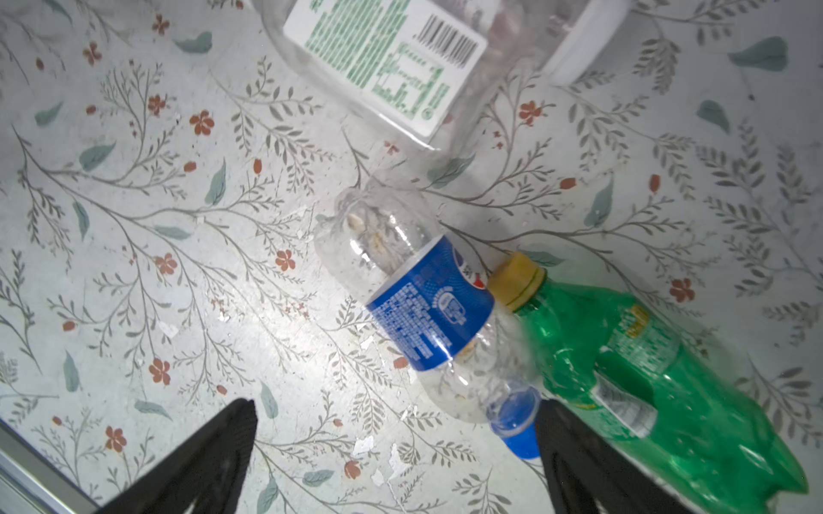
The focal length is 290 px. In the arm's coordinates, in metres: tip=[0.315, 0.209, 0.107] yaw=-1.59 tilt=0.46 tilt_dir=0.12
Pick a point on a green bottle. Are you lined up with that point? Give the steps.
Green bottle: at (615, 363)
Where the gripper would land: (406, 363)
Offset right in the picture ≈ 0.114 m
Offset up in the picture ≈ -0.006 m
Picture right, in the arm's axes = (cos(yaw), sin(yaw)) = (cos(-1.59), sin(-1.59)) = (-0.019, -1.000)
Picture up, in the arm's axes = (-sin(yaw), cos(yaw)) = (1.000, -0.019)
Move = offset right * picture right + offset up * picture up = 0.114 * (-0.019, -1.000) + (-0.006) * (1.000, -0.019) = (-0.008, -0.114) m
Goal = tip + move = (0.315, 0.209) + (-0.008, -0.114) = (0.307, 0.095) m
Distance to move = sqrt((-0.008)^2 + (-0.114)^2) = 0.114 m
Lined up (within 0.02 m)? 0.114 >= 0.02, so no
